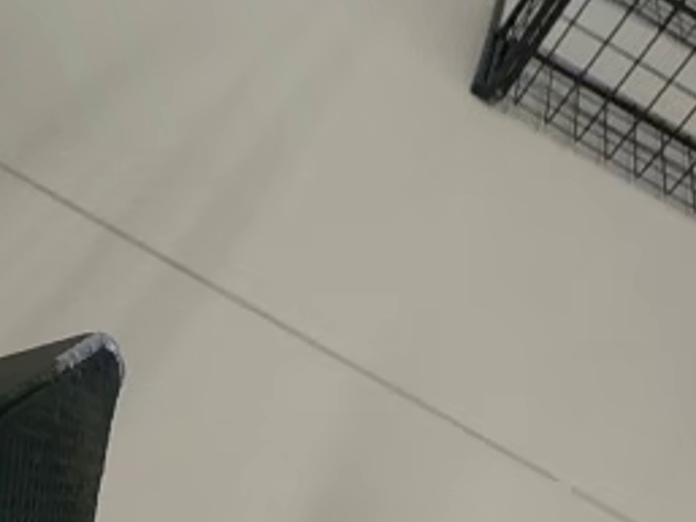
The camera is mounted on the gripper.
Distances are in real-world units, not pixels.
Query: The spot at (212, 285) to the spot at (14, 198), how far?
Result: 53 millimeters
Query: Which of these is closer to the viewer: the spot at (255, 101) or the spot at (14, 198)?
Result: the spot at (14, 198)
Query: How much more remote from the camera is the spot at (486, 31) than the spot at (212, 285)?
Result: 168 millimeters
